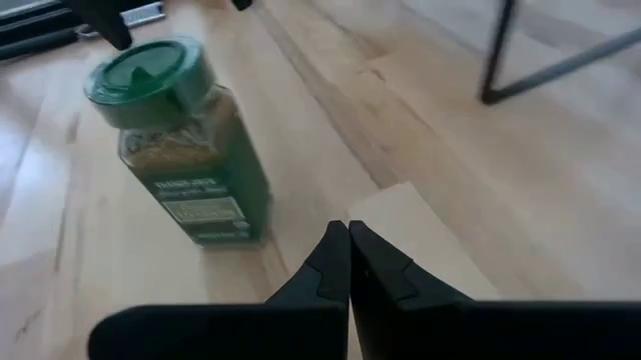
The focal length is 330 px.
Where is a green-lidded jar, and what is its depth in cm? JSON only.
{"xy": [156, 95], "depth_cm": 11.1}
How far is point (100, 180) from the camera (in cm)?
24.7
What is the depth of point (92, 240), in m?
0.210
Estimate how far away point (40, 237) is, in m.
0.219
